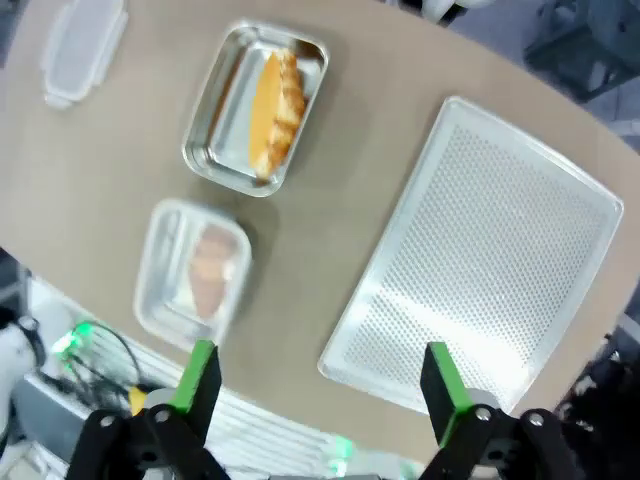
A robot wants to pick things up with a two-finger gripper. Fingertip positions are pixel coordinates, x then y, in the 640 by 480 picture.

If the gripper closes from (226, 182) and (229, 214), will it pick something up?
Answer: No

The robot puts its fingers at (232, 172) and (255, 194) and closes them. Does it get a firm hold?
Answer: No

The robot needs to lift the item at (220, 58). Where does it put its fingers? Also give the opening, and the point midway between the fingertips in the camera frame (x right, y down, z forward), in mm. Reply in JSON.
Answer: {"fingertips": [[193, 92], [240, 88]], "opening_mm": 63, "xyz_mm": [-126, -189, 402]}

